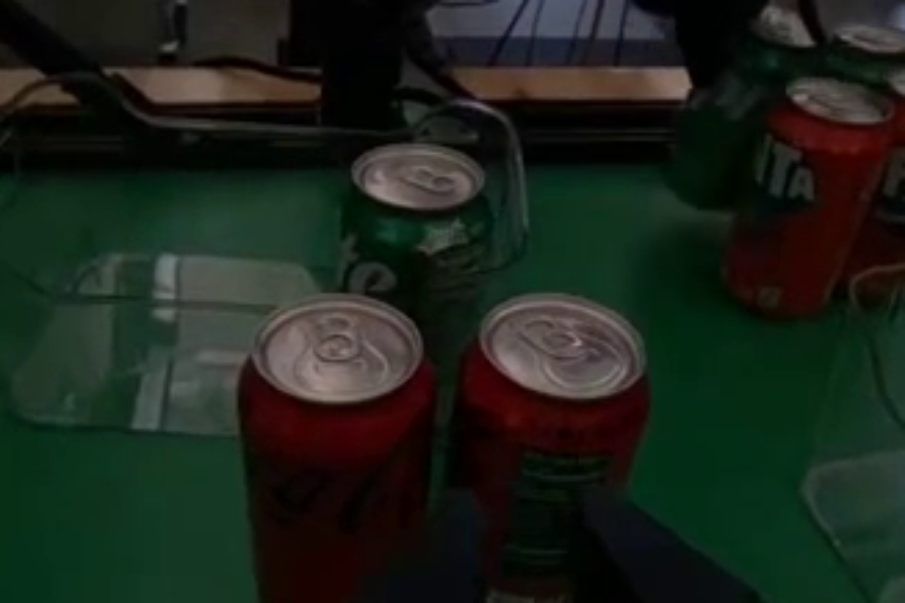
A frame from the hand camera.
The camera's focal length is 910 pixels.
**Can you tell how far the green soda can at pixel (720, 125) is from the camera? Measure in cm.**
50.3 cm

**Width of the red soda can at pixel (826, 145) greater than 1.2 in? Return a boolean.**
True

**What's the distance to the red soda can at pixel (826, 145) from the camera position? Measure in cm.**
44.6 cm

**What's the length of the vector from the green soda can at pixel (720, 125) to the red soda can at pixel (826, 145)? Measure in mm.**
70 mm

